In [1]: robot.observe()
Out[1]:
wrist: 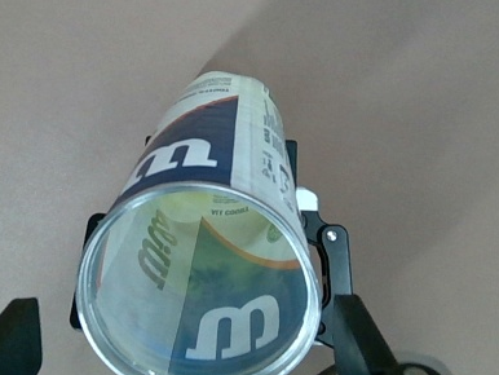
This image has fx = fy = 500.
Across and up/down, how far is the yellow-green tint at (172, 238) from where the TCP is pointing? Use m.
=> Left by 0.006m / up by 0.017m.
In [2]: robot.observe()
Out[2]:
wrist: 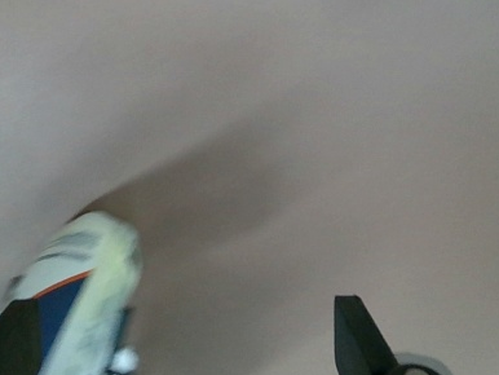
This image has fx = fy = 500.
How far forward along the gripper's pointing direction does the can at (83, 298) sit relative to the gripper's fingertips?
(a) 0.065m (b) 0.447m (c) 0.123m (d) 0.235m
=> (c)
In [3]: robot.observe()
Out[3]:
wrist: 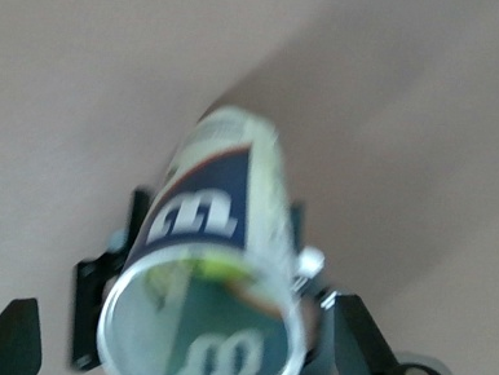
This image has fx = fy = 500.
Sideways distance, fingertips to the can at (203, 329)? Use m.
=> Right by 0.005m.
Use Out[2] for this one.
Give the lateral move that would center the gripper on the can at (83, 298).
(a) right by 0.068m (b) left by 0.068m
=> (b)
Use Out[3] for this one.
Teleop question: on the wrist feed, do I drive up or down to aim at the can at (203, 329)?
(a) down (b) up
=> (a)
